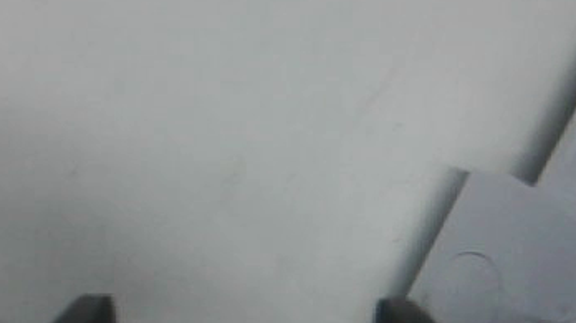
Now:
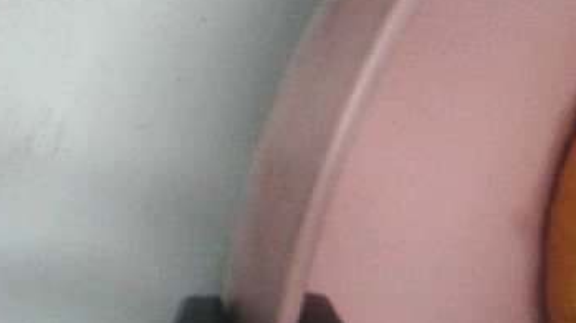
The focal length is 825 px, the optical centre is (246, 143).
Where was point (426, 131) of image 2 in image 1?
out of view
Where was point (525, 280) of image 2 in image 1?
out of view
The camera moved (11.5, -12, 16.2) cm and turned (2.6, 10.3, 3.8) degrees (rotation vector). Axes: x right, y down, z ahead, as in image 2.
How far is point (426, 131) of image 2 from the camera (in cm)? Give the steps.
Same point in image 1: out of view, so can't triangulate
Depth ≈ 14.7 cm
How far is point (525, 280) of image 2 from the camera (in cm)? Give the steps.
Same point in image 1: out of view, so can't triangulate
Depth ≈ 16.8 cm
